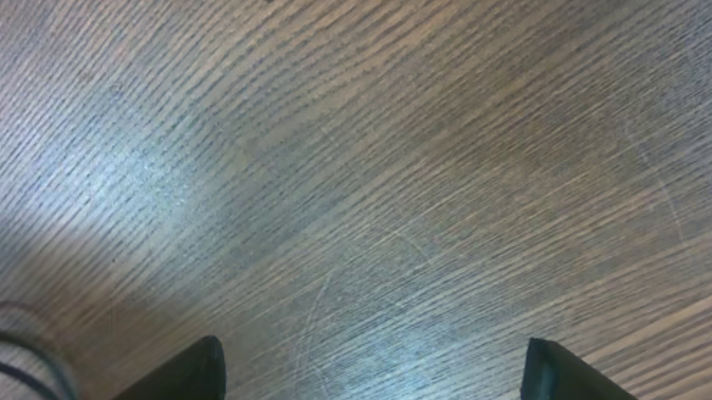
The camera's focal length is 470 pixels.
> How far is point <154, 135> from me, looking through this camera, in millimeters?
162 millimeters.
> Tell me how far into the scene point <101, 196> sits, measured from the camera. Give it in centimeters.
17.7 centimeters.
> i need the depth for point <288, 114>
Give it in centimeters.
14.9 centimeters.
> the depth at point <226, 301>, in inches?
7.2 inches.
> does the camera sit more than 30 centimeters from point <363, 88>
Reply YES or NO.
NO.
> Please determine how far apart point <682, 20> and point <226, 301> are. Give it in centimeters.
17.4 centimeters.
